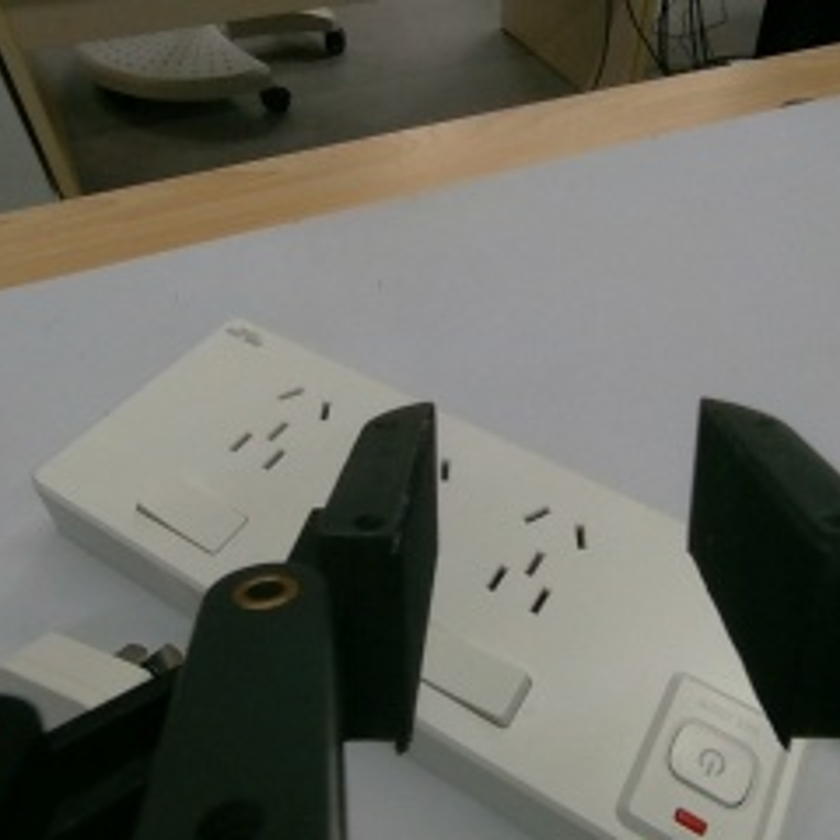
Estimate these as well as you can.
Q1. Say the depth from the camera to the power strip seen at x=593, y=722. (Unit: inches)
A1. 6.9 in.

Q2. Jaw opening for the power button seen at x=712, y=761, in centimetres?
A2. Best guess: 1.9 cm.

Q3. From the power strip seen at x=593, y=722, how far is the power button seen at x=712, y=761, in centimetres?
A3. About 2.7 cm.

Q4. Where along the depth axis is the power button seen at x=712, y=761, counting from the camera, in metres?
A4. Close to 0.168 m.

